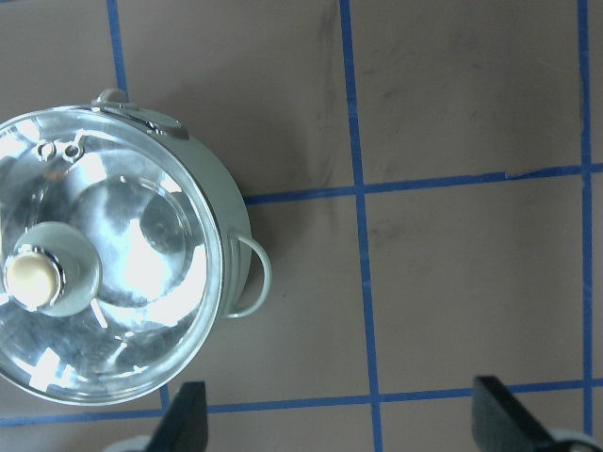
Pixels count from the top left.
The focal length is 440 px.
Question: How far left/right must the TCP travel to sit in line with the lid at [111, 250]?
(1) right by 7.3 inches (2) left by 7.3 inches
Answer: 2

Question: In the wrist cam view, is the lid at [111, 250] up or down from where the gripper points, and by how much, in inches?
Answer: Up by 0.6 inches

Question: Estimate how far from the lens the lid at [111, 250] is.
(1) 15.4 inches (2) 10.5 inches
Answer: 1

